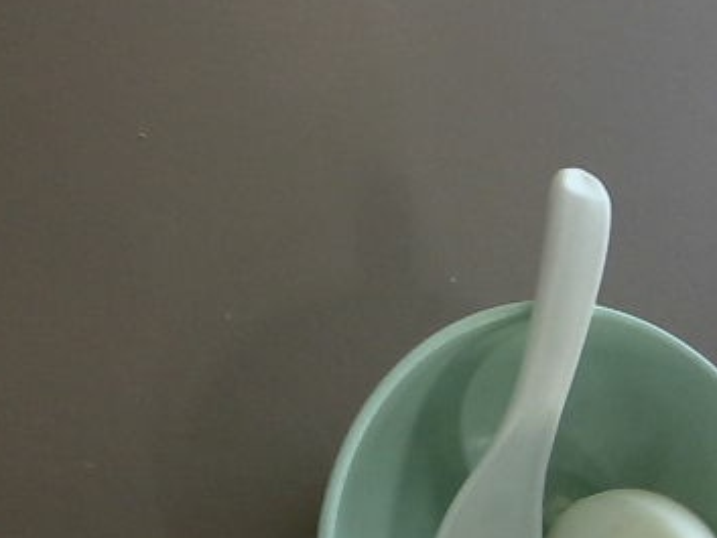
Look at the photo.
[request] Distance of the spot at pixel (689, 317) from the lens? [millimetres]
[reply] 325
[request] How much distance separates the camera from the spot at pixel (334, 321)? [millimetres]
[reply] 295
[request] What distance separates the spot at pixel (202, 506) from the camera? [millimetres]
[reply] 273
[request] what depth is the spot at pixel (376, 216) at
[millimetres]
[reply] 308
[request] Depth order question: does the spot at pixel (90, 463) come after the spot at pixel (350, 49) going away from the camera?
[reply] No.
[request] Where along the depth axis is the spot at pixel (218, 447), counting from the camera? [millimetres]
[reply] 278
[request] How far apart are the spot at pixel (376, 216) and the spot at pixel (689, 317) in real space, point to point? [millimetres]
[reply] 115
